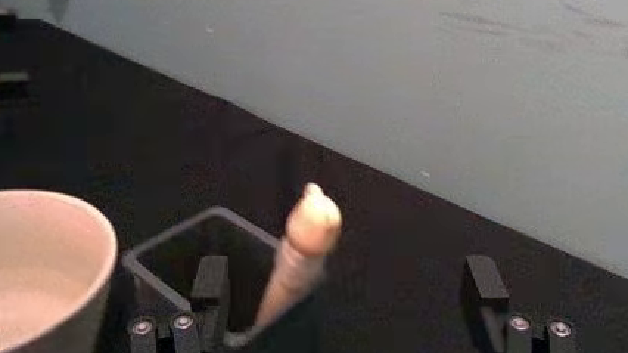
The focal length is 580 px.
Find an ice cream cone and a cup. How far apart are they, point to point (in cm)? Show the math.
Ice cream cone: pixel (297, 253), depth ≈ 20.4 cm
Cup: pixel (74, 313), depth ≈ 26.2 cm
Offset in the image plane ≈ 11.3 cm
Depth offset = 26.2 − 20.4 = 5.8 cm
Distance = √(offset in the image plane² + depth offset²) = √(11.3² + 5.8²) = 12.7 cm
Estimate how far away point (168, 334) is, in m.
0.13
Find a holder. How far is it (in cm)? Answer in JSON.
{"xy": [168, 259], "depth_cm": 23.5}
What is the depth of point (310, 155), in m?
0.56
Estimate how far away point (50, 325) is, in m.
0.25
